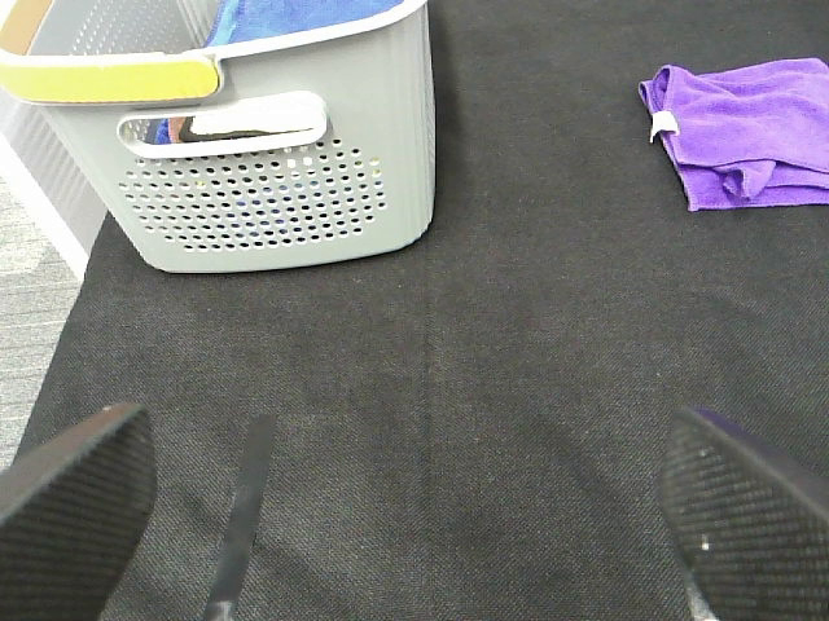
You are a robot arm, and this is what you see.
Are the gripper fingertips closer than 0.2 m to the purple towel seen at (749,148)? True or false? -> false
